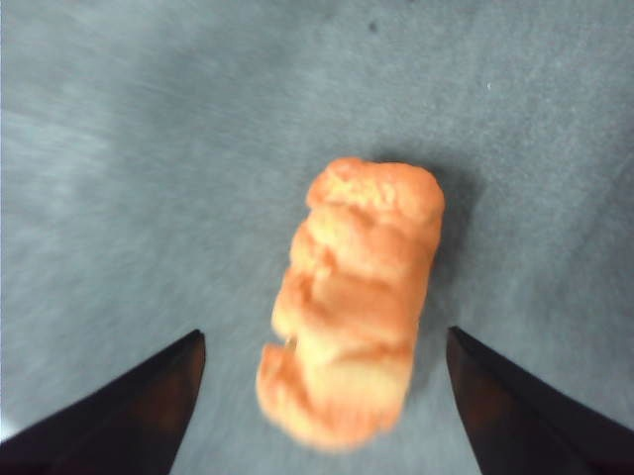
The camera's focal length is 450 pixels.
length the golden-orange bread please
Report lengths in mm.
Answer:
109mm
Jaw opening for the golden-orange bread? Report lengths in mm.
Answer:
55mm
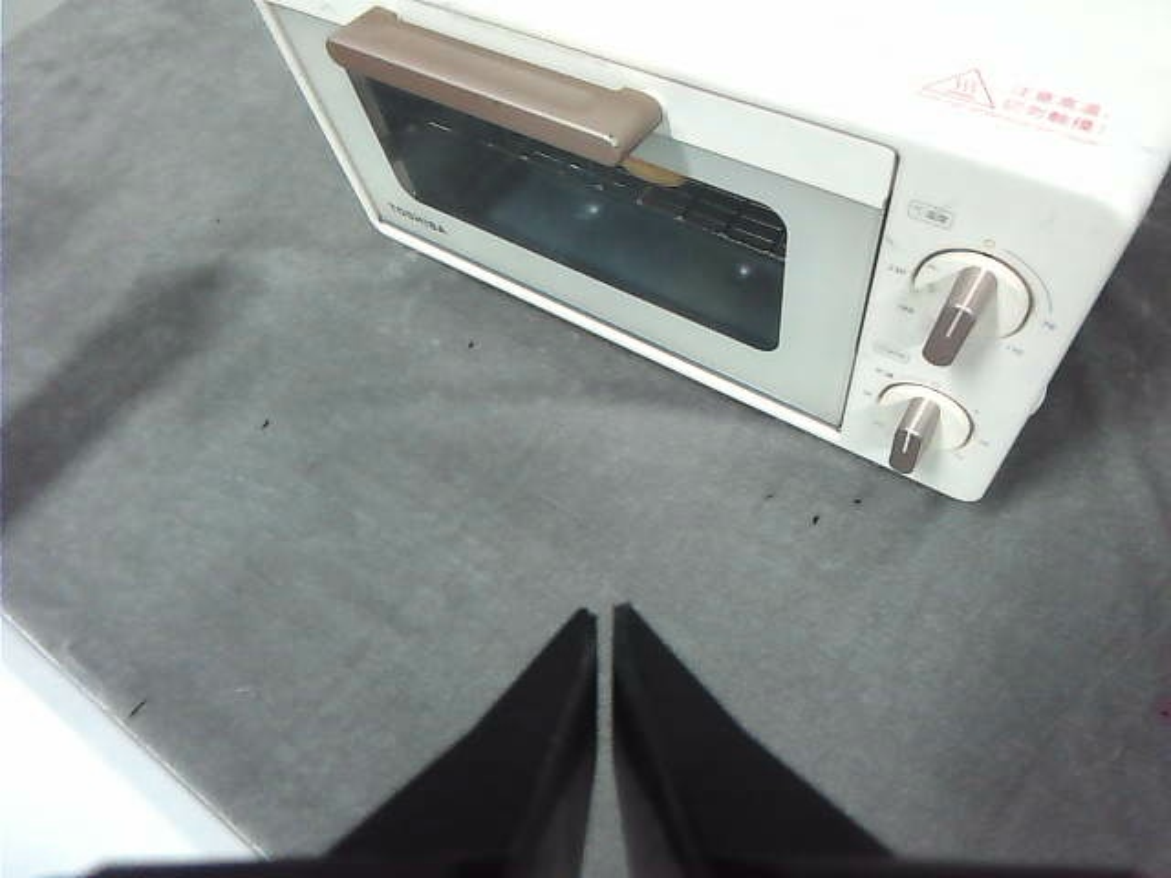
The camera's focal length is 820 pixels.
Jaw opening for the handle? Report lengths in mm.
Answer:
25mm
